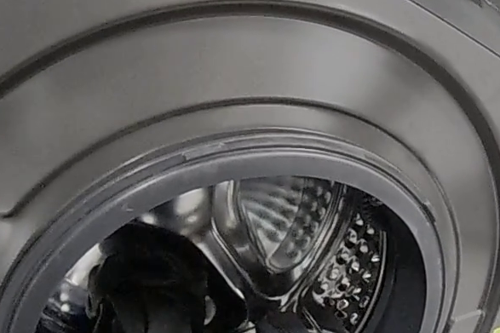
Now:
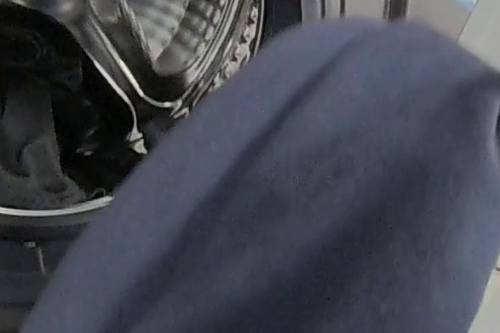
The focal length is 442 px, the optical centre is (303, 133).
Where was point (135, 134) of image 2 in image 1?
[247, 323]
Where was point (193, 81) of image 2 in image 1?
[300, 275]
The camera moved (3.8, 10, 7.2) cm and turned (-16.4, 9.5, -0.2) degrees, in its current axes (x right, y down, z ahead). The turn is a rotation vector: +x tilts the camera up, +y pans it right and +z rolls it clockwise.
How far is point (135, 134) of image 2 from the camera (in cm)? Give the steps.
Same point in image 1: (247, 323)
Lens distortion: too large to triangulate
Depth ≈ 58.2 cm
